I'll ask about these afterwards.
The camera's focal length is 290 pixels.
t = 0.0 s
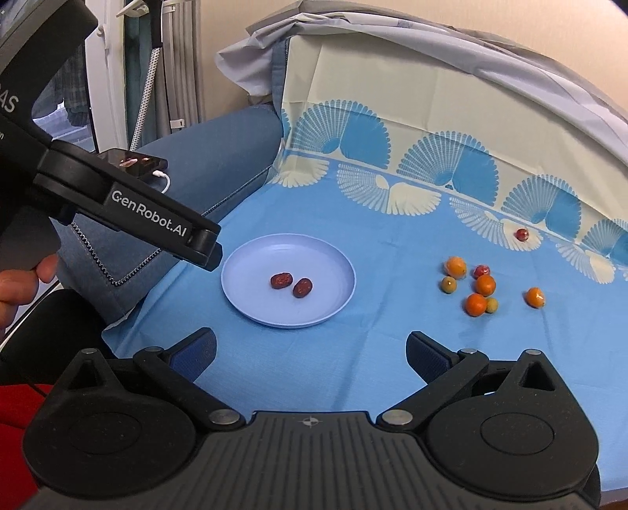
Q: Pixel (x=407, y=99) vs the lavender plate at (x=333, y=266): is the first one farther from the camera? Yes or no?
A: yes
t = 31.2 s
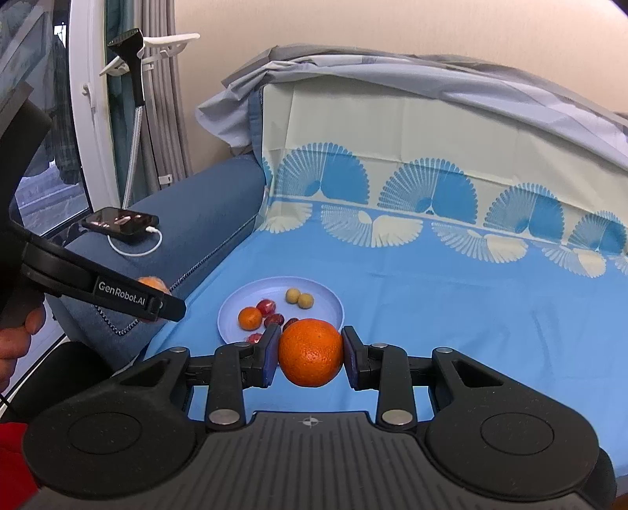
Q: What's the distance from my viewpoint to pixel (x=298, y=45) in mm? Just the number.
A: 682
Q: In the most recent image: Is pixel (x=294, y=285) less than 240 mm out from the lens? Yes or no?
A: no
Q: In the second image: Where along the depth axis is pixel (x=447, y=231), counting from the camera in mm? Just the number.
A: 703
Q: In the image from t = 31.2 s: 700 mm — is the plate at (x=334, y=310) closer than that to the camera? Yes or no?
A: yes
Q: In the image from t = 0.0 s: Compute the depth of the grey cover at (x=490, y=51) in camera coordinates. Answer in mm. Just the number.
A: 479
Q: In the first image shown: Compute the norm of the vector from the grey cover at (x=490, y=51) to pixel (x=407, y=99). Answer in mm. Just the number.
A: 275
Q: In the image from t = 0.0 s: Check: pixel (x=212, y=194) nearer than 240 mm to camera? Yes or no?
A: no
